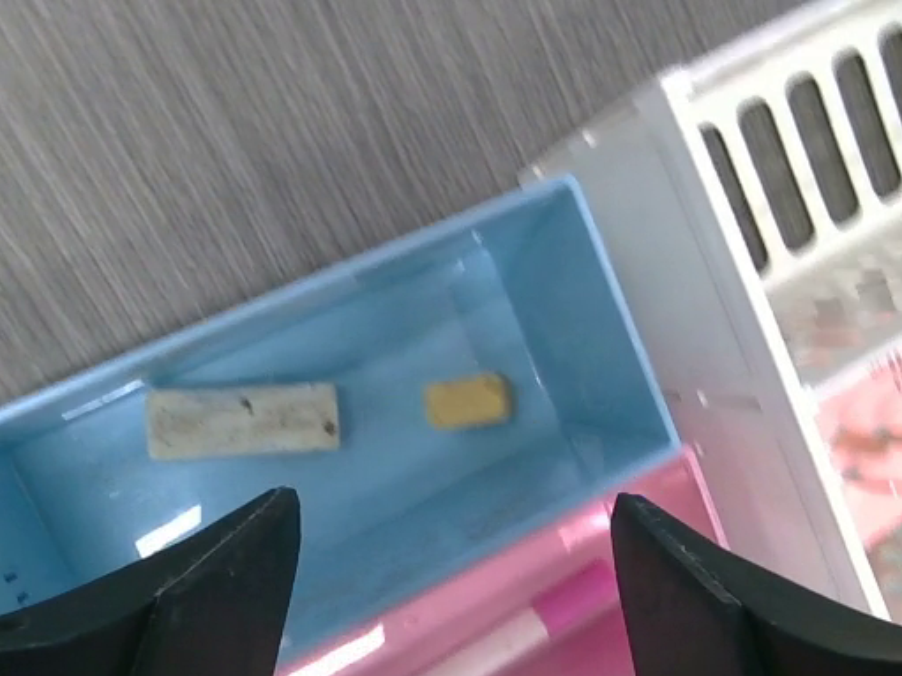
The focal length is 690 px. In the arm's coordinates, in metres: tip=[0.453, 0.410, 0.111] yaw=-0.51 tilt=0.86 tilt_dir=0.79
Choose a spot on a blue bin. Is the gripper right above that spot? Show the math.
Blue bin: pixel (41, 495)
Going straight down, the gripper lands at: (383, 465)
Gap right in the picture ≈ -0.100 m
Gap up in the picture ≈ -0.006 m
Picture right, in the arm's axes = (cos(yaw), sin(yaw)) = (cos(-0.51), sin(-0.51)) = (0.873, -0.488)
Picture up, in the arm's axes = (-sin(yaw), cos(yaw)) = (0.488, 0.873)
Move = gap right × picture right + gap up × picture up = -0.100 × (0.873, -0.488) + (-0.006) × (0.488, 0.873) = (-0.090, 0.044) m
New position = tip + move = (0.453, 0.410) + (-0.090, 0.044) = (0.363, 0.454) m
Distance to move = √((-0.090)² + 0.044²) = 0.100 m
Lined up (within 0.02 m)? 0.100 ≥ 0.02, so no
